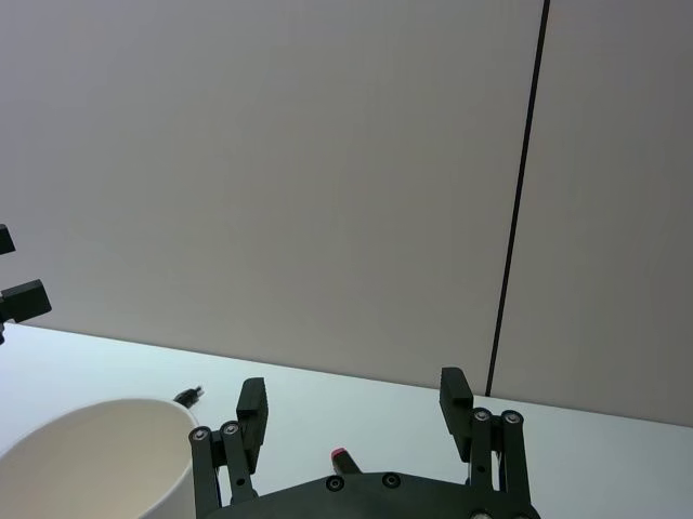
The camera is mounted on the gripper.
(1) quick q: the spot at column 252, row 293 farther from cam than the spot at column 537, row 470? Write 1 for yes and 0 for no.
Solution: 1
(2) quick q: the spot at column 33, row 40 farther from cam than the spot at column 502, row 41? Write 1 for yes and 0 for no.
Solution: 1
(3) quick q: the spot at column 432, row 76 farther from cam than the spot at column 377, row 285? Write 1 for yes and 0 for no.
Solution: 0
